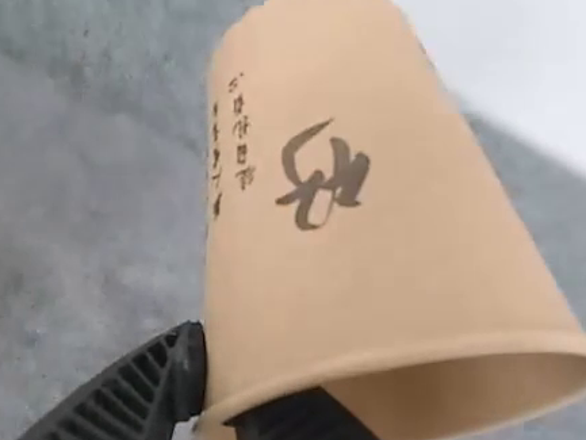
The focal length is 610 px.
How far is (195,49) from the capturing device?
0.30m

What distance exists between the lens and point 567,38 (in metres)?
0.30

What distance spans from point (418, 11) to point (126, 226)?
17.7cm

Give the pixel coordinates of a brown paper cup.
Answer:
[352, 217]

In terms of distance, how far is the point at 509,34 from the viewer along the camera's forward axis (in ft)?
1.01

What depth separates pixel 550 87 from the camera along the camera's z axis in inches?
13.10

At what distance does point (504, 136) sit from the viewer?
0.37m

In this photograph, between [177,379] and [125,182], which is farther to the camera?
[125,182]

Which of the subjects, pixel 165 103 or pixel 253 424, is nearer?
pixel 253 424

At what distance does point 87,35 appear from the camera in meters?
0.28

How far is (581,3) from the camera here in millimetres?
281

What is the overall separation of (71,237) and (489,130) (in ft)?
0.80

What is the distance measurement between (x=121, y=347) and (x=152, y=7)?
0.16m

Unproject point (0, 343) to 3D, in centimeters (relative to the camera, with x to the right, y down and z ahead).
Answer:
(-11.8, 5.0, 23.8)

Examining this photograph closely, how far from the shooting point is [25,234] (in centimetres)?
25.1

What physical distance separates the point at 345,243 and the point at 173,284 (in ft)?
0.60

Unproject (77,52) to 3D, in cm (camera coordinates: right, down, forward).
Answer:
(-9.9, -7.7, 27.8)

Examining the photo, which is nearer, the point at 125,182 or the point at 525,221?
the point at 125,182
